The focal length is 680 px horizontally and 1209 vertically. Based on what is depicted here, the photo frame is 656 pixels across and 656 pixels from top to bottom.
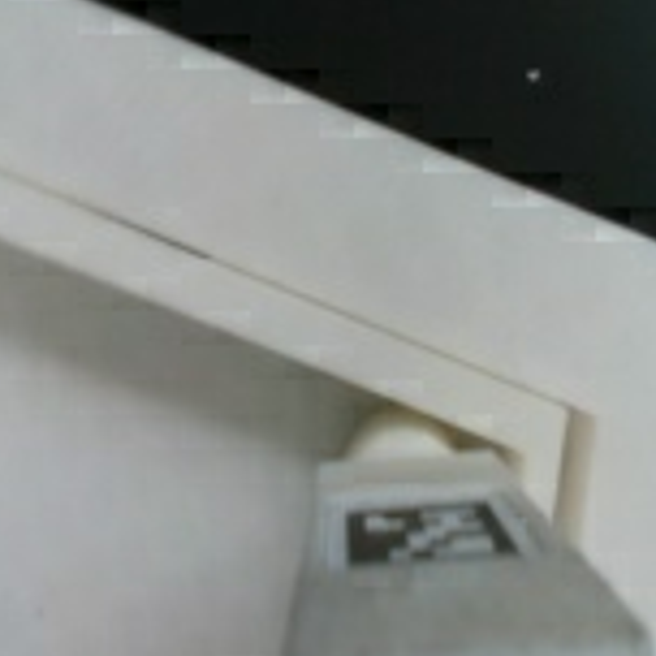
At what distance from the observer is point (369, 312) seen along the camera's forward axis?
0.12 m

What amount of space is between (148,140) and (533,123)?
0.08 metres

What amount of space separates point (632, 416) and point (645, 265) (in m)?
0.01

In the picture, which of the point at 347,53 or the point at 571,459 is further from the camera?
the point at 347,53

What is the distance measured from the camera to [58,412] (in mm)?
154

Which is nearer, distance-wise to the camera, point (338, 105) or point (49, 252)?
point (49, 252)

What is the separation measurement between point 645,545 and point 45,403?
0.12 metres

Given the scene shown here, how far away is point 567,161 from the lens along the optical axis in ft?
0.48

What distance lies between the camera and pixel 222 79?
0.12 meters

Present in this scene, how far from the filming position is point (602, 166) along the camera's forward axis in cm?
14.5

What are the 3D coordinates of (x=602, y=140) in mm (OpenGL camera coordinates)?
(60, 23, -145)

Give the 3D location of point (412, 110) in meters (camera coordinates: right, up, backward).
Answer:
(0.018, 0.027, -0.148)

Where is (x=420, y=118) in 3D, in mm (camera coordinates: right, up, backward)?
(20, 26, -148)

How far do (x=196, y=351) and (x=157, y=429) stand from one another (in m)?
0.01

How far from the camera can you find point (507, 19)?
5.75 inches

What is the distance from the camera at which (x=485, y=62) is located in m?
0.15

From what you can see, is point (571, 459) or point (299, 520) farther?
point (299, 520)

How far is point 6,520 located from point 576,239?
12.4 centimetres

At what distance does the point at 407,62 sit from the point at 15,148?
0.08 meters

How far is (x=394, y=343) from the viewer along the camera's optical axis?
0.12 meters

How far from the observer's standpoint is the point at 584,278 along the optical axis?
0.12m
